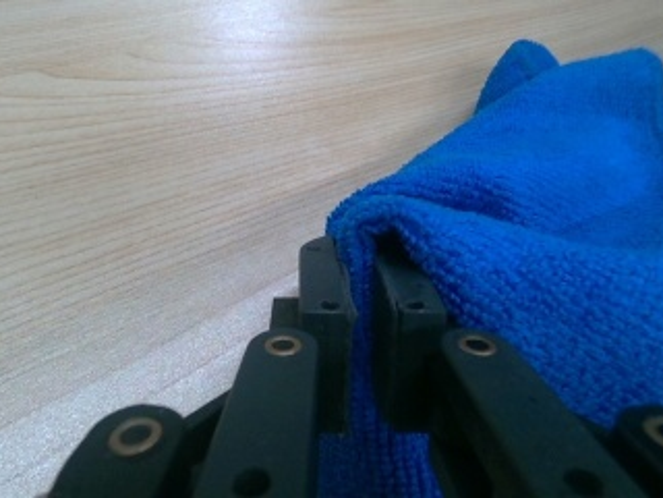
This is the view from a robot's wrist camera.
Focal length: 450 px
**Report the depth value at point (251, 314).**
About 12.6 centimetres.

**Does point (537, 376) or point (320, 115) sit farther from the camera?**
Point (320, 115).

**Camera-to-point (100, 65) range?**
15.3 centimetres.

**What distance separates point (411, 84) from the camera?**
Depth: 19.7 centimetres.

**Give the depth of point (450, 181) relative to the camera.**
I'd estimate 11.7 centimetres.

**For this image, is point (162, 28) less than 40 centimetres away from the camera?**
Yes

